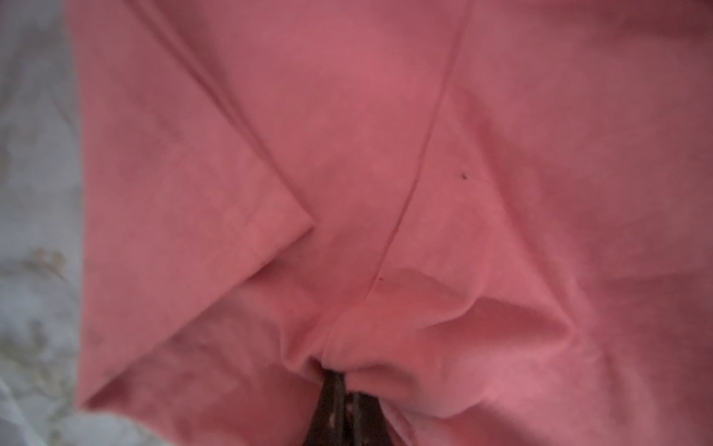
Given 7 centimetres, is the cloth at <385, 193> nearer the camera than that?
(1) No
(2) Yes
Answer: 1
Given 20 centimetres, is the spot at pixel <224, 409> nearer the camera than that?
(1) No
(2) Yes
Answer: 2
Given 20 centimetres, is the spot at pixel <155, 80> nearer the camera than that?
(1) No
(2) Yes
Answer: 2
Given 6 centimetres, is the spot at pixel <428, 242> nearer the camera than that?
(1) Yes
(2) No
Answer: 2
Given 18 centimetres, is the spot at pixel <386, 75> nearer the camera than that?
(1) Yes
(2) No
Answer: 1
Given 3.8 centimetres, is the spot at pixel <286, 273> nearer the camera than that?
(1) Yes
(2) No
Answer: 2
